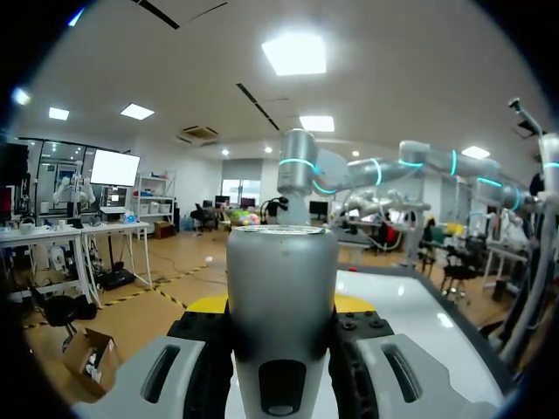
does pixel column 146, row 150 sit closer to the lens than pixel column 246, row 291 does
A. No
B. Yes

A

Give me the depth of pixel column 334, row 176.
A. 0.5 metres
B. 1.0 metres

A

Compared with pixel column 163, row 168, is pixel column 151, row 120 farther from the camera?
A. No
B. Yes

A

